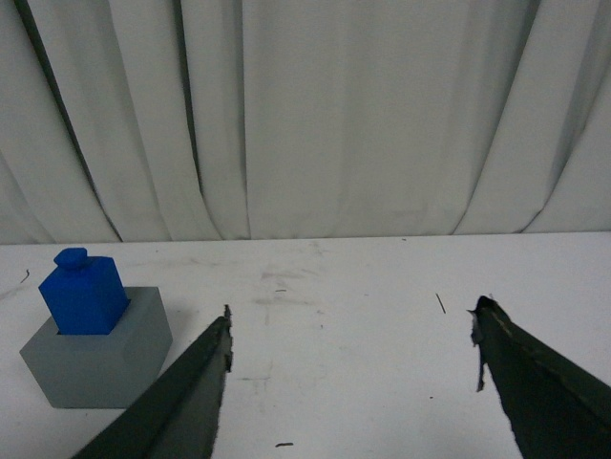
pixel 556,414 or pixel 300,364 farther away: pixel 300,364
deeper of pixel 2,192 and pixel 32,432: pixel 2,192
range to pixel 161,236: 62.1 centimeters
